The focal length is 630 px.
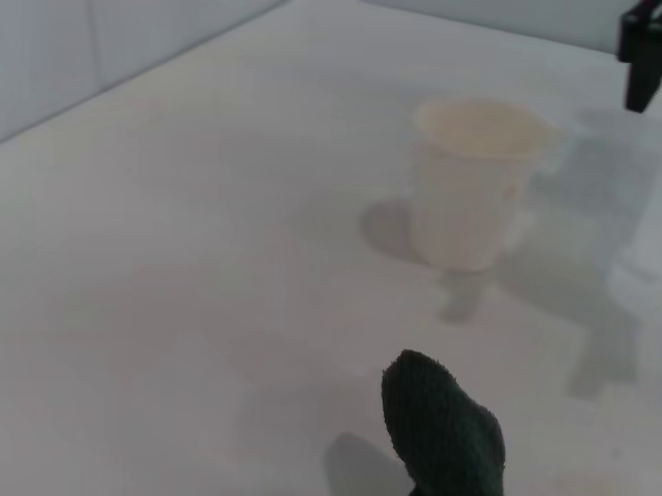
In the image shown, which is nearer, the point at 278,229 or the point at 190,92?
the point at 278,229

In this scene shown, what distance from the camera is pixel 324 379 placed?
0.938ft

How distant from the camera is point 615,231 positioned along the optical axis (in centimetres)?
41.0

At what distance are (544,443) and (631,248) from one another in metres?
0.180

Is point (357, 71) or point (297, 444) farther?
point (357, 71)

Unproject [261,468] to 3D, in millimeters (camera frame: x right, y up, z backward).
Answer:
(-24, -85, -247)

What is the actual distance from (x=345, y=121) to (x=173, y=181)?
16.0cm

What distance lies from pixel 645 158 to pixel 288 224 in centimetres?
30.4

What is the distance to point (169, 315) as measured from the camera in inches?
12.16

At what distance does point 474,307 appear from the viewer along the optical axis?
33.6cm

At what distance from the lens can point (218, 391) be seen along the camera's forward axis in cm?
27.5

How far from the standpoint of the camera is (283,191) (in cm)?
41.0

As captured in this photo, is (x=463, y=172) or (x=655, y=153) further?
(x=655, y=153)

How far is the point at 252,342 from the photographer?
30.0 cm

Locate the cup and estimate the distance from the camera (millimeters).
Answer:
(474, 184), 314 millimeters

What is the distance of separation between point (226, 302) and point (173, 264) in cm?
4.2

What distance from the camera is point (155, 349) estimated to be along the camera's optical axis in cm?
29.1

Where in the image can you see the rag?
(443, 429)

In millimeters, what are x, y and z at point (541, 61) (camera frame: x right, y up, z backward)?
(224, 196, -655)
